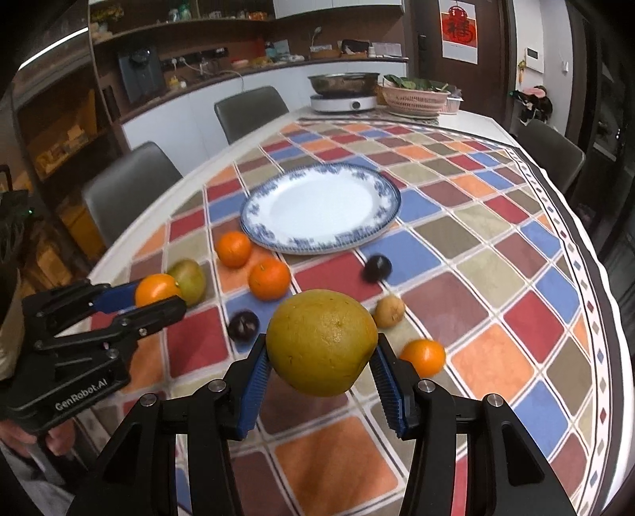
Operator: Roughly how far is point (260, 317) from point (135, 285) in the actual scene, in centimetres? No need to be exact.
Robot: 12 centimetres
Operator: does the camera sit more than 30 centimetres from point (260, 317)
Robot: no
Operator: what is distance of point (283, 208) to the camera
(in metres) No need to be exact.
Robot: 0.33 metres
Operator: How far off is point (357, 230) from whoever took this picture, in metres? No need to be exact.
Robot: 0.27 metres
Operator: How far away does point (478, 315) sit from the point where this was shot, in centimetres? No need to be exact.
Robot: 19 centimetres
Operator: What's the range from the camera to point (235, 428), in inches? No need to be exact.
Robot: 2 inches
